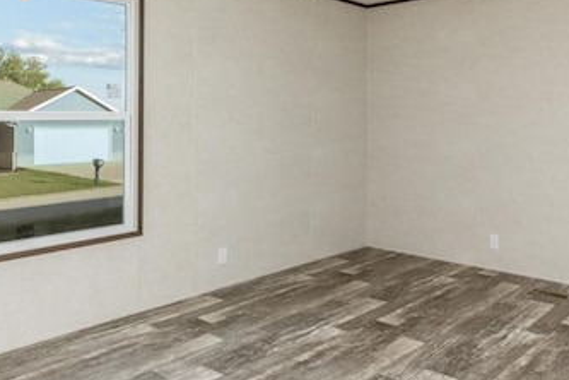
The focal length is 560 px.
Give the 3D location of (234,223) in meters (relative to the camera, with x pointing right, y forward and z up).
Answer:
(-0.37, 4.58, -0.25)

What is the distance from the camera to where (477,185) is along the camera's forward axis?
4.80 m

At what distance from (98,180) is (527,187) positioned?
10.8ft

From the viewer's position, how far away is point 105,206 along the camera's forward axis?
3929 millimetres

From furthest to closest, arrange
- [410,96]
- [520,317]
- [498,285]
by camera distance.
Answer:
[410,96] > [498,285] > [520,317]

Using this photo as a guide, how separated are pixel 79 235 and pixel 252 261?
4.66ft

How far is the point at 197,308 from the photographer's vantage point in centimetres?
408

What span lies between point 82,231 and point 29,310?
53 cm

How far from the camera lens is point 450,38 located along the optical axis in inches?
191

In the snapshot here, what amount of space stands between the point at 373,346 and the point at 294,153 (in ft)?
6.98

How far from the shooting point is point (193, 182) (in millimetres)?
4269

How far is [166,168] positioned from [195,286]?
3.00 feet

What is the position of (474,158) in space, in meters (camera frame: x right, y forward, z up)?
(1.70, 4.80, 0.28)

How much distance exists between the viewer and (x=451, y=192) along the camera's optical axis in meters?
5.00

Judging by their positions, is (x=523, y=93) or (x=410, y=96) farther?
(x=410, y=96)

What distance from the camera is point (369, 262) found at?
203 inches

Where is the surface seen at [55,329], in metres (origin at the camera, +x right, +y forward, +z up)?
(-1.35, 3.68, -0.82)

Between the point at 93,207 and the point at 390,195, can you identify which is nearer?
the point at 93,207

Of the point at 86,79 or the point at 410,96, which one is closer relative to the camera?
the point at 86,79

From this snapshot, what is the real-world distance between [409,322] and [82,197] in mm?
2262

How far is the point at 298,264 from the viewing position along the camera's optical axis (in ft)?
16.7

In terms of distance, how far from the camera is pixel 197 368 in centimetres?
315

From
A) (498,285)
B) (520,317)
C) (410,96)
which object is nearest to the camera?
(520,317)
